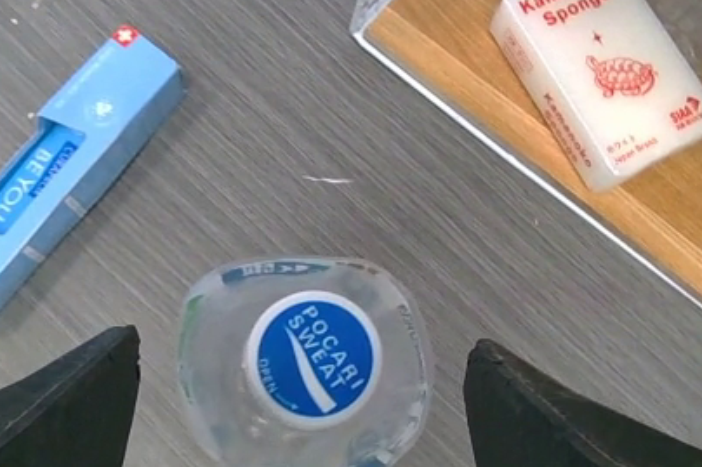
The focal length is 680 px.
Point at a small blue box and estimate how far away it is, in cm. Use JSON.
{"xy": [105, 113], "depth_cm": 32.4}
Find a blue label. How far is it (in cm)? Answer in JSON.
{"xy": [317, 351], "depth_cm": 14.3}
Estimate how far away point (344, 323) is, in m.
0.145
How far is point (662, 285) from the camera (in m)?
0.359
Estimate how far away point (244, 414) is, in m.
0.164
